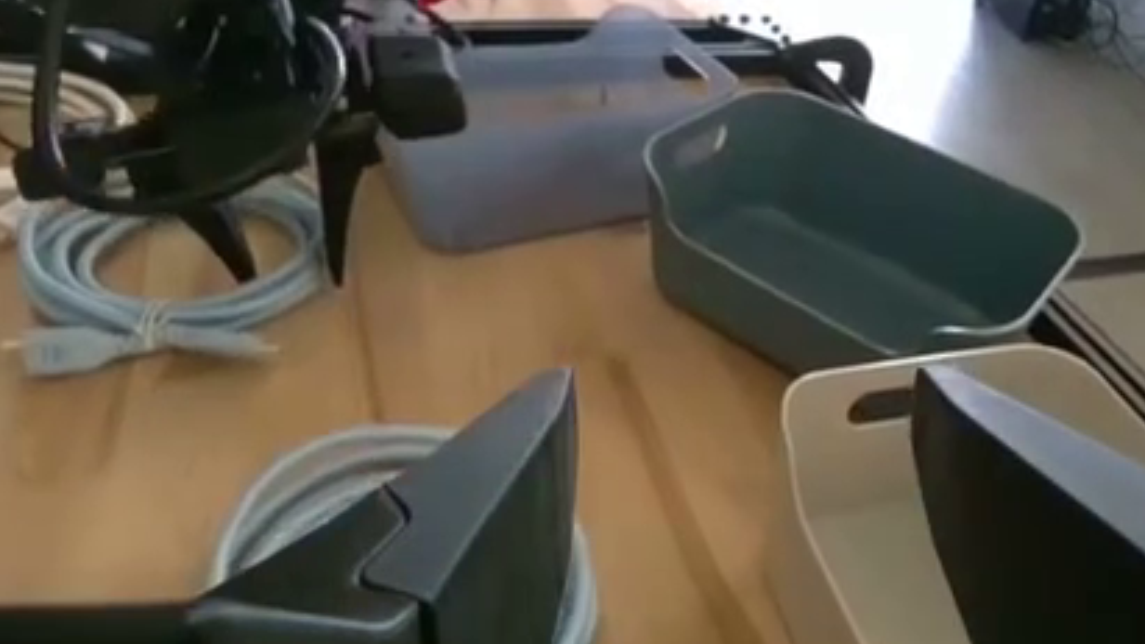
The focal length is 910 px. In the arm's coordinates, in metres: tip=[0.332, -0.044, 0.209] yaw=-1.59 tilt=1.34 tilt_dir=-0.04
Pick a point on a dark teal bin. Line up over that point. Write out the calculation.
Dark teal bin: pixel (848, 249)
Spot straight below the gripper: below the picture
Offset right in the picture ≈ 0.109 m
Offset up in the picture ≈ 0.373 m
Picture right, in the arm's axes = (cos(yaw), sin(yaw)) = (cos(-1.59), sin(-1.59)) = (-0.019, -1.000)
Picture up, in the arm's axes = (-sin(yaw), cos(yaw)) = (1.000, -0.019)
Move = offset right × picture right + offset up × picture up = 0.109 × (-0.019, -1.000) + 0.373 × (1.000, -0.019) = (0.371, -0.116) m
Goal = tip + move = (0.332, -0.044) + (0.371, -0.116) = (0.703, -0.160) m
Distance to move = √(0.371² + (-0.116)²) = 0.389 m
Lined up already (within 0.02 m)? 0.389 ≥ 0.02, so no
